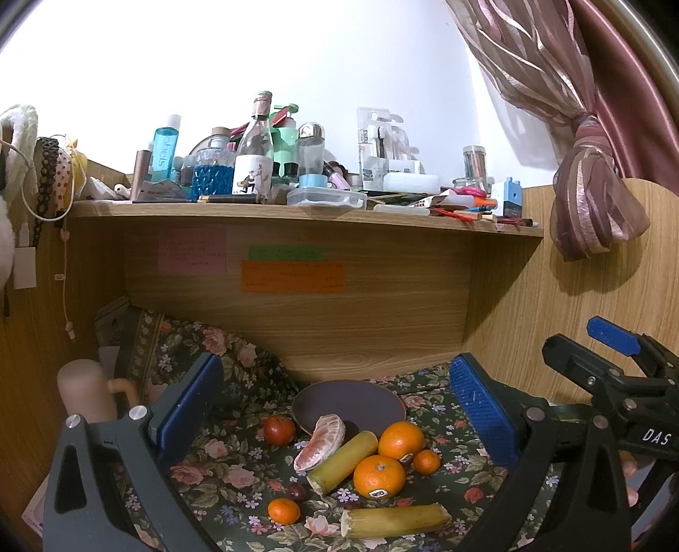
**Find the real distance, not the image one, between the peeled pink fruit wedge @ (320, 440) and the big orange @ (379, 476).
A: 10.6 cm
B: 21.6 cm**
A

**Find the real distance, not the image one, between the wooden shelf @ (291, 210) and point (165, 287).
A: 53.7 cm
B: 34.7 cm**
B

**Find the real distance, not the image one, between the red fruit @ (279, 429) and the tiny orange @ (426, 461).
A: 20.6 cm
B: 37.9 cm
C: 11.2 cm**
A

**Find the real distance, not the image one, between the flowery cloth @ (230, 474) and the plate @ (354, 400).
A: 49.7 cm
B: 26.9 cm
C: 14.6 cm
D: 7.9 cm**
B

